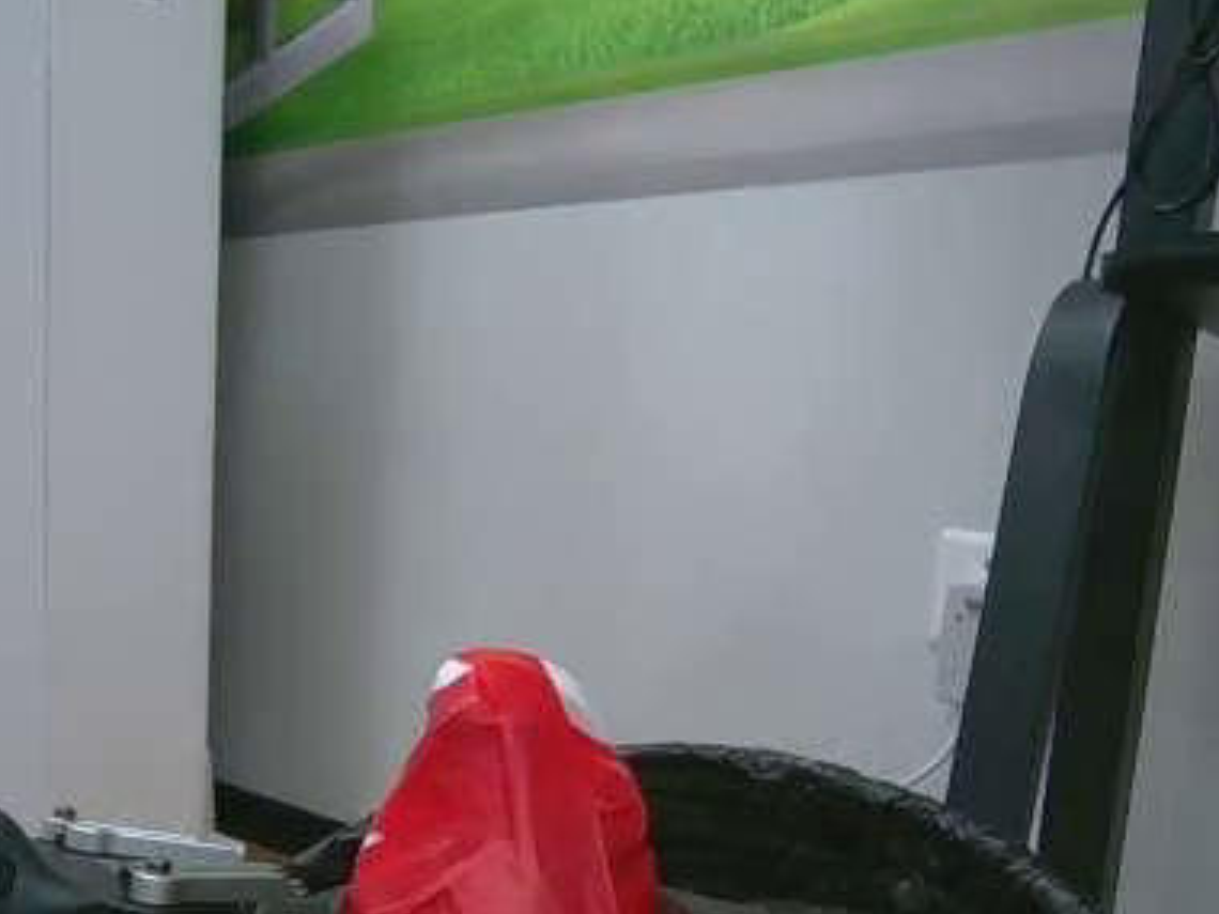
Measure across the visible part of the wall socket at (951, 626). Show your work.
Actual size ≈ 12.3 cm
Edges: (940, 697), (968, 530)
Apparent size = sqrt((968 - 940)^2 + (697 - 530)^2) = 169 px
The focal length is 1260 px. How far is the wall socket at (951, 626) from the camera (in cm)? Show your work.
Depth = focal length * actual size / apparent size = 1260 * 12.3 / 169 = 91.7 cm
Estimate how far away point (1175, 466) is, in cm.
73.3
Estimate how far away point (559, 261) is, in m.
1.11
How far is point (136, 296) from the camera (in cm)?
97.6
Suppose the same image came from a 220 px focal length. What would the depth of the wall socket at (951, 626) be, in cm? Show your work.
Depth = focal length * actual size / apparent size = 220 * 12.3 / 169 = 16.0 cm
